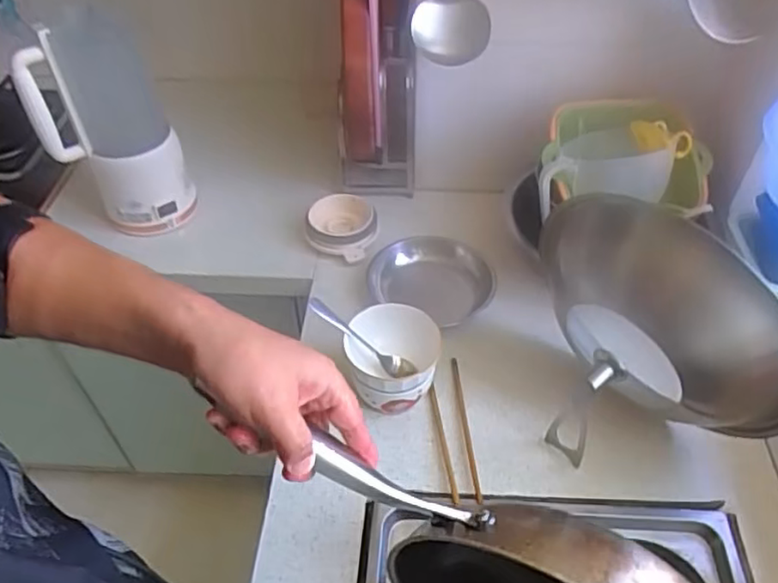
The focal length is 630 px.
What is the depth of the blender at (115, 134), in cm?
93.9
